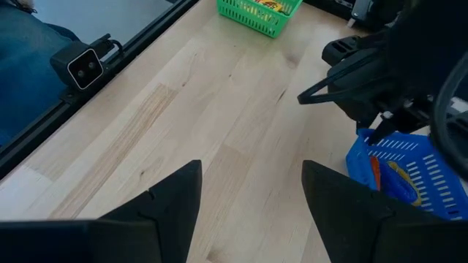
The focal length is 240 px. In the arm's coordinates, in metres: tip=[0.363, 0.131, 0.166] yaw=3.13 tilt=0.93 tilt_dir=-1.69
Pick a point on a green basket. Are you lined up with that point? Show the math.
Green basket: pixel (257, 13)
Spot straight below the gripper: (219, 233)
Error right in the image ≈ 0.053 m
Error up in the image ≈ 0.357 m
Image right, in the arm's axes = (cos(yaw), sin(yaw)) = (cos(3.13), sin(3.13)) = (-1.000, 0.012)
Image up, in the arm's axes = (-sin(yaw), cos(yaw)) = (-0.012, -1.000)
Move = error right × image right + error up × image up = 0.053 × (-1.000, 0.012) + 0.357 × (-0.012, -1.000) = (-0.057, -0.356) m
Goal = tip + move = (0.363, 0.131) + (-0.057, -0.356) = (0.306, -0.225) m
Length of the move = √((-0.057)² + (-0.356)²) = 0.361 m
Lined up (within 0.02 m)? 0.361 ≥ 0.02, so no
